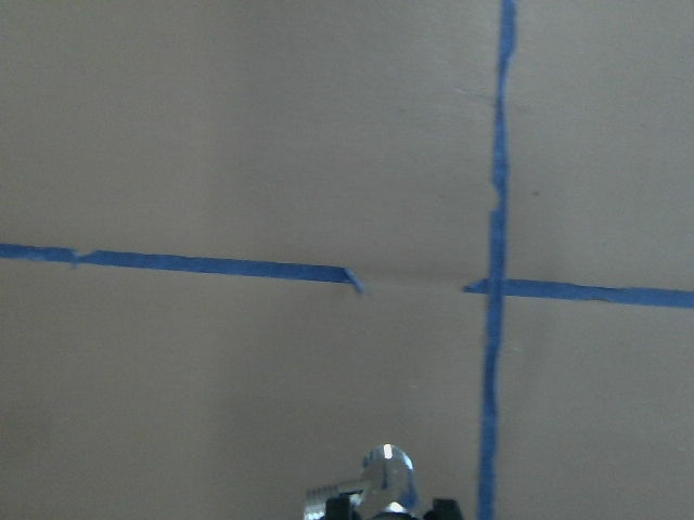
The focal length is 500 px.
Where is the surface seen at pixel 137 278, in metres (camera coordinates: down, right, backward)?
(0.013, -0.136, -0.324)

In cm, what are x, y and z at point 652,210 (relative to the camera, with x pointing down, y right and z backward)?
(-2.8, 17.9, -29.4)

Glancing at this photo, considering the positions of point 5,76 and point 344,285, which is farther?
point 5,76

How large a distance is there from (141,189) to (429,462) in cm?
25.0

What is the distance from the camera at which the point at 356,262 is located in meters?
0.310

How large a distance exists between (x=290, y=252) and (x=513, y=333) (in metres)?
0.144

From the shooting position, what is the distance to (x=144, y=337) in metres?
0.322

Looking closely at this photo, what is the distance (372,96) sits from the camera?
0.313 meters

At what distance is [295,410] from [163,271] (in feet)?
0.401

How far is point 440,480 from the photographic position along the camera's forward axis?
0.981ft

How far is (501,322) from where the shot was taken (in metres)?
0.300

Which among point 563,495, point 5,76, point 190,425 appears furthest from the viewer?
point 5,76

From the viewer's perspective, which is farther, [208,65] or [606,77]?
[208,65]

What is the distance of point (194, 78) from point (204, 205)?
0.083 m

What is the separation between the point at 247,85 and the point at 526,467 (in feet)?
0.953

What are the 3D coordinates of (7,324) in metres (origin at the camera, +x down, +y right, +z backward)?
(0.044, -0.226, -0.332)

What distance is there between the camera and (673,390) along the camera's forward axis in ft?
0.946

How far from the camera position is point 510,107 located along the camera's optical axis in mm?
305

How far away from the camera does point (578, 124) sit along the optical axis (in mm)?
300

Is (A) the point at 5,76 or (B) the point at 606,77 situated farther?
(A) the point at 5,76

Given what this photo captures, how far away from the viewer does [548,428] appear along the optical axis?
0.294 metres

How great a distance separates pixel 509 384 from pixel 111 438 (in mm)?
252

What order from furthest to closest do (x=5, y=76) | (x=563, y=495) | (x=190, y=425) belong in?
(x=5, y=76) > (x=190, y=425) > (x=563, y=495)
